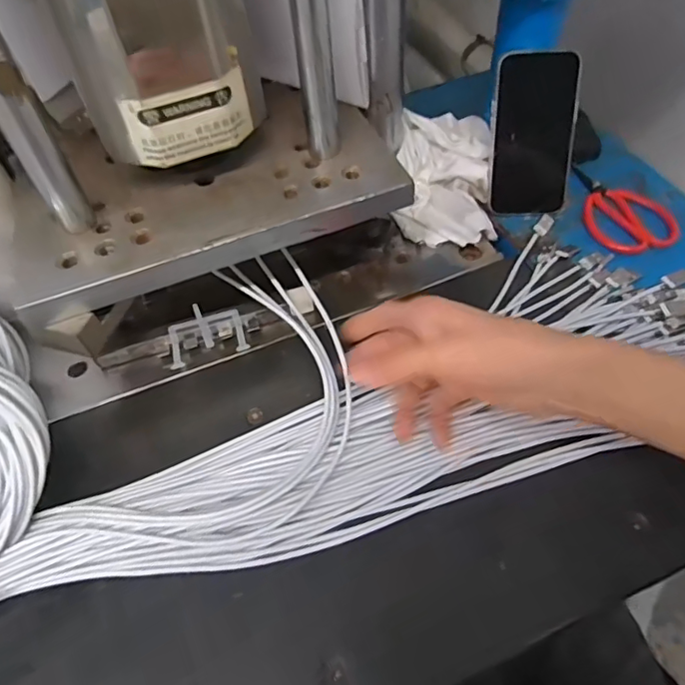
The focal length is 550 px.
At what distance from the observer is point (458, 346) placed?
34.4 centimetres

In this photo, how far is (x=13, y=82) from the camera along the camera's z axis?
293 millimetres

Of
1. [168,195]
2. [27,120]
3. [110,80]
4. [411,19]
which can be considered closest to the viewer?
[27,120]

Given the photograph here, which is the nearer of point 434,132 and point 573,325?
point 573,325

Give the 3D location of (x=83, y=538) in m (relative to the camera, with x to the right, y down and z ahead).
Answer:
(-0.162, 0.120, 0.359)

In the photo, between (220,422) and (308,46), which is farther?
(220,422)

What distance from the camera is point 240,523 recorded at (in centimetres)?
37.8

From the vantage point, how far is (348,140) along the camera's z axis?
423mm

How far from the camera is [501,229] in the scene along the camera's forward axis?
522mm

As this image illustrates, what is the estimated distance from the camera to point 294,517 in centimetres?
37.8

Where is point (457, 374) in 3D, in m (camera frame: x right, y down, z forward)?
(0.071, 0.018, 0.352)

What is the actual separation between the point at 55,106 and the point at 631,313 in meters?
0.491

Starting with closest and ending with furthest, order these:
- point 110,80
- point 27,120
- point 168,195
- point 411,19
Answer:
point 27,120 < point 110,80 < point 168,195 < point 411,19

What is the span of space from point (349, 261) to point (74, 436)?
27.6 cm

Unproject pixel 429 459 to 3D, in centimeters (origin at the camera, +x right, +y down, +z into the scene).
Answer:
(6.0, 7.8, 39.6)

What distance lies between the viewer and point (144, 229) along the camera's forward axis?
0.380 m

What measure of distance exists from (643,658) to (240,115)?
55.1cm

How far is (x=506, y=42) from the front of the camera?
0.479 meters

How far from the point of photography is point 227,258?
0.382 metres

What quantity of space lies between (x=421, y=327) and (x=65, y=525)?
0.853 feet

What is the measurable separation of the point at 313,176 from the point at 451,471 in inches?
9.14

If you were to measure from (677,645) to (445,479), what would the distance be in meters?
0.857

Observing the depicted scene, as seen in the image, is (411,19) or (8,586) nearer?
(8,586)
